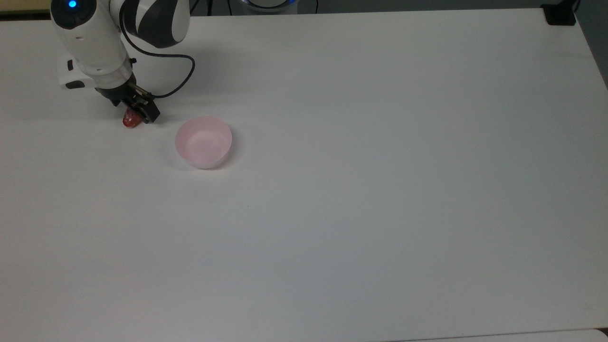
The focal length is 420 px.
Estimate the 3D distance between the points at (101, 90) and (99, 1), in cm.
20.7
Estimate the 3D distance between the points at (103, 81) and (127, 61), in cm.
5.7
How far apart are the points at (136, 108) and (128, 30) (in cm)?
20.8
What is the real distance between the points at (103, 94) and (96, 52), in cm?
15.8
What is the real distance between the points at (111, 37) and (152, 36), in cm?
6.3
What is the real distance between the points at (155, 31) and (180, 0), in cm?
6.7
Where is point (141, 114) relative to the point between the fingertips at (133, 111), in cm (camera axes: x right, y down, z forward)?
4.0, 1.5, -5.5
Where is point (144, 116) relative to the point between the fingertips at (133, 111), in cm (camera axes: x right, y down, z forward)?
4.6, 1.9, -5.2
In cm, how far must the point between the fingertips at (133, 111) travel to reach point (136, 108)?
7.5
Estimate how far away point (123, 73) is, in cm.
77.2
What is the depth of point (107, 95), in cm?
82.1
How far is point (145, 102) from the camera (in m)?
0.86
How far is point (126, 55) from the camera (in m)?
0.76
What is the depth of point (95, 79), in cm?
75.4
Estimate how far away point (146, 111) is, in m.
0.87
